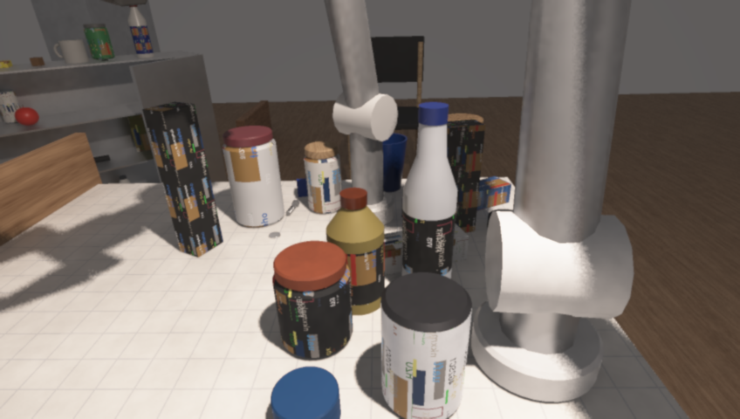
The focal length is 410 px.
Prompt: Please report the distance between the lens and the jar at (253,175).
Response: Looks like 63.4 cm.

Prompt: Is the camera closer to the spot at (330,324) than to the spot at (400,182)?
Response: yes

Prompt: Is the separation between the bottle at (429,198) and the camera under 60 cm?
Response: yes

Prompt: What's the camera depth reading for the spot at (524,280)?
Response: Roughly 33.2 cm from the viewpoint.

